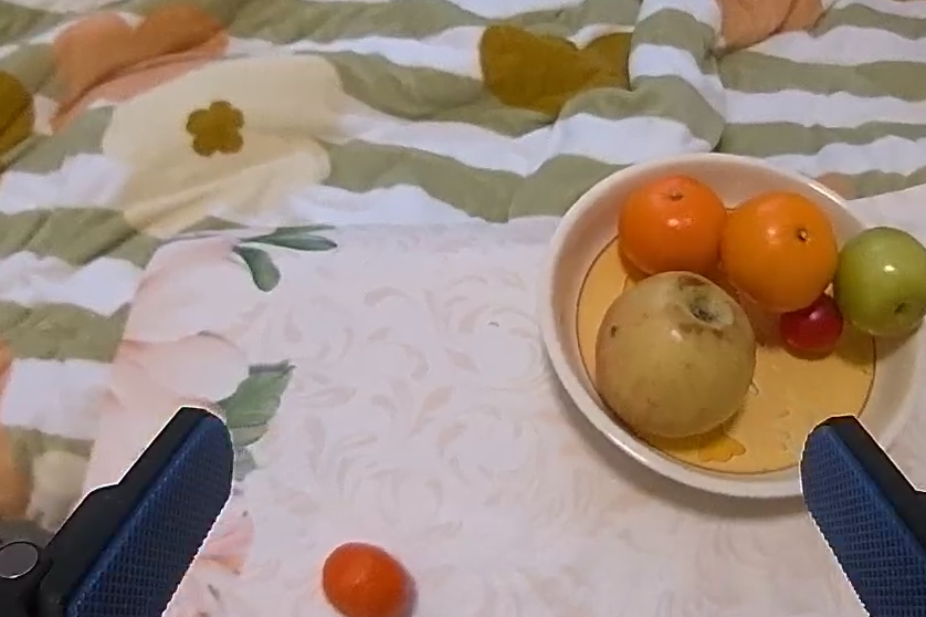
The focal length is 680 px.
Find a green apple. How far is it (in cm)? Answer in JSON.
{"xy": [885, 280], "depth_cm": 28.4}
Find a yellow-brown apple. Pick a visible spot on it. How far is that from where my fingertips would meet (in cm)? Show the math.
Where the fingertips would meet: pixel (518, 399), depth ≈ 13.1 cm
Yellow-brown apple: pixel (675, 354), depth ≈ 26.4 cm
Ahead = object depth − fingertip depth = 26.4 − 13.1 = 13.3 cm
Right of the fingertips ≈ 6.2 cm
Down from the fingertips ≈ 1.8 cm
Distance = √(ahead² + right² + down²) = √(13.3² + 6.2² + 1.8²) = 14.8 cm
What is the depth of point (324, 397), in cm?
31.7
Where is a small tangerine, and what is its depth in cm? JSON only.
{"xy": [366, 583], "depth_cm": 23.2}
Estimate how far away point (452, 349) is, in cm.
33.7
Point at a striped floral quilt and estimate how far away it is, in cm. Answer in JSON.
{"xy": [305, 77], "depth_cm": 71.0}
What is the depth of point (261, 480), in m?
0.286
